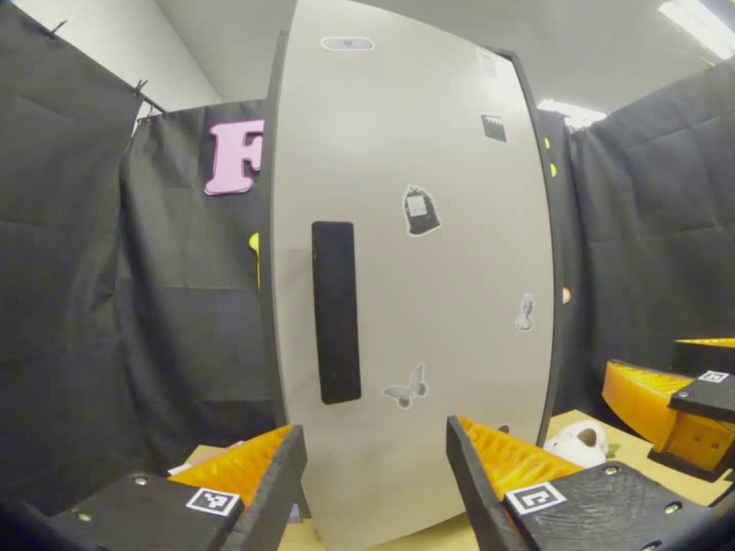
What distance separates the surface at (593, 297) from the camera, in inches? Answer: The camera sees the surface at (593, 297) at a depth of 38.9 inches.
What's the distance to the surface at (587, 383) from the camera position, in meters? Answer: Looking through the camera, the surface at (587, 383) is about 0.892 meters away.
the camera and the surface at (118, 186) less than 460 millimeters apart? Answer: No.
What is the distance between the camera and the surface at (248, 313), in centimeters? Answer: From the viewpoint of this photo, the surface at (248, 313) is 87.4 centimeters away.
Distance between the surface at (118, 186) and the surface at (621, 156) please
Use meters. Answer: The surface at (118, 186) and the surface at (621, 156) sit about 1.940 meters from each other.
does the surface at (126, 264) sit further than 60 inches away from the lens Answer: No.
